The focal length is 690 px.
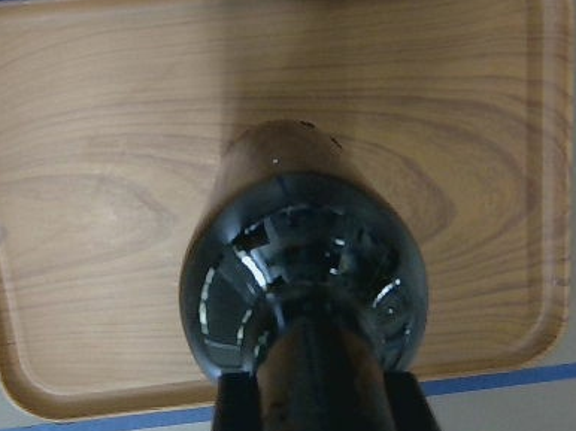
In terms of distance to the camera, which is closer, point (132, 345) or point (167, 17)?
point (167, 17)

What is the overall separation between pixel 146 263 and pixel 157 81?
0.10 meters

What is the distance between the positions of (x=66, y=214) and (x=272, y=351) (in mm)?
220

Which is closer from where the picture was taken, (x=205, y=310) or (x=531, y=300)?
(x=205, y=310)

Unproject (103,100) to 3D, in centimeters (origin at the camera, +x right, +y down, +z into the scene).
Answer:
(-9.1, -5.7, 33.4)

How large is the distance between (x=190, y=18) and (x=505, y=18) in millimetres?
155

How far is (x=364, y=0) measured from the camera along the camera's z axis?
1.083 feet

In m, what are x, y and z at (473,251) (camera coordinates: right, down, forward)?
(0.100, 0.019, 0.377)

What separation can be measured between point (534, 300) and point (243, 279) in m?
0.25

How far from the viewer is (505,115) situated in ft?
1.16

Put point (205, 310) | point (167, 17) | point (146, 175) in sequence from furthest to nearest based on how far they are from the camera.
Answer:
point (146, 175) > point (167, 17) > point (205, 310)

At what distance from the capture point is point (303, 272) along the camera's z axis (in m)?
0.19

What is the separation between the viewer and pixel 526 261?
15.04 inches

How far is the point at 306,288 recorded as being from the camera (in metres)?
0.18

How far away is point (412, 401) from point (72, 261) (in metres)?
0.25

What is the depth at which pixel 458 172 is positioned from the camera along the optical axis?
1.188 ft

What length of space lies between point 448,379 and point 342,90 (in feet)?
0.59

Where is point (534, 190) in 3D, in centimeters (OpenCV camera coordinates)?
(13.0, -1.4, 36.9)

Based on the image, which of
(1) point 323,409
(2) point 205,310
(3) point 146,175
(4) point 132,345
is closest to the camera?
(1) point 323,409

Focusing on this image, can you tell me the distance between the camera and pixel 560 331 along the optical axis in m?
0.39

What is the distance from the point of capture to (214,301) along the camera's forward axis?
19.5cm

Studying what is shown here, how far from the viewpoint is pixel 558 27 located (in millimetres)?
340

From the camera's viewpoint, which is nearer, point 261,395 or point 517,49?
point 261,395
